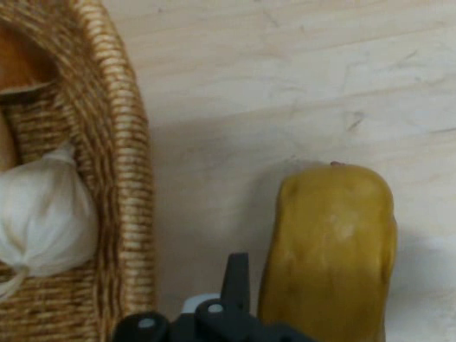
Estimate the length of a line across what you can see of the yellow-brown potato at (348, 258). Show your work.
True size ≈ 4.9 cm
Endpoints: (270, 249), (392, 264)
Size in the image = √((392 − 270)² + (264 − 249)²) = 123 px
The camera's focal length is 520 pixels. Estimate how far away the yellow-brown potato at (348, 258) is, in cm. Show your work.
Distance = focal length × true size ÷ size in the image = 520 × 4.9 ÷ 123 = 20.7 cm
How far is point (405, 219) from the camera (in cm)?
24.3
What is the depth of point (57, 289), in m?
0.24
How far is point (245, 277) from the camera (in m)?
0.16
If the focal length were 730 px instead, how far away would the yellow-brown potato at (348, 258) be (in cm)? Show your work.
Distance = focal length × true size ÷ size in the image = 730 × 4.9 ÷ 123 = 29.1 cm
